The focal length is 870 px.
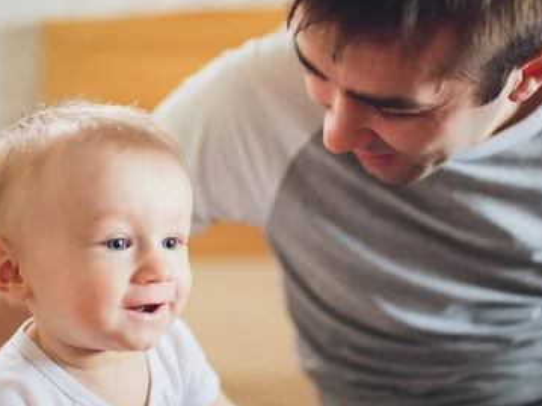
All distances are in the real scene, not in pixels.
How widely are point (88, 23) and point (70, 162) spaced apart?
0.99 m

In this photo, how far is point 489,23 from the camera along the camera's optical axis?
2.25 feet

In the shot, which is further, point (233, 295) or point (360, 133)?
point (233, 295)

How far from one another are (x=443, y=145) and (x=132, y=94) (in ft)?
2.60

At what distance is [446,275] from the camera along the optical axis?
901 mm

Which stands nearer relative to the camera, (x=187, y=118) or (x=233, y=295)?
(x=187, y=118)

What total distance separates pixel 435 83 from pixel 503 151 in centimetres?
19

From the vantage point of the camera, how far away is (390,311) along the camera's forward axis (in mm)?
892

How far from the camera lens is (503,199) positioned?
88 centimetres

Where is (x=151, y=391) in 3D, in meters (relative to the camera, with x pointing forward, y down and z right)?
(0.67, 0.15, -0.09)

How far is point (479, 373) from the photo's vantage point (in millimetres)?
921

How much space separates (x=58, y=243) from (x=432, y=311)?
448mm

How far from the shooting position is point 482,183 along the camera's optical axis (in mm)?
874

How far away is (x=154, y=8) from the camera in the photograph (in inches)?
61.8

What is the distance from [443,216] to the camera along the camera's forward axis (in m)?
0.88

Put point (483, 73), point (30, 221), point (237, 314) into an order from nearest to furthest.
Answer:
point (30, 221), point (483, 73), point (237, 314)

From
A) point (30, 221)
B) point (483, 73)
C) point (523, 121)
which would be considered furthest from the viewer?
point (523, 121)

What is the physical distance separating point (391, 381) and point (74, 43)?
0.90 metres

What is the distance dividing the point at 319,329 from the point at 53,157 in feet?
1.41

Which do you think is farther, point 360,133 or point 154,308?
point 360,133

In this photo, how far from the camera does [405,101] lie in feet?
2.33

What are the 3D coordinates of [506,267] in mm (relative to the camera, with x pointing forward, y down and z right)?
(906, 67, 242)

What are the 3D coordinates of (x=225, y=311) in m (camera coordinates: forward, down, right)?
(1.35, 0.17, -0.07)
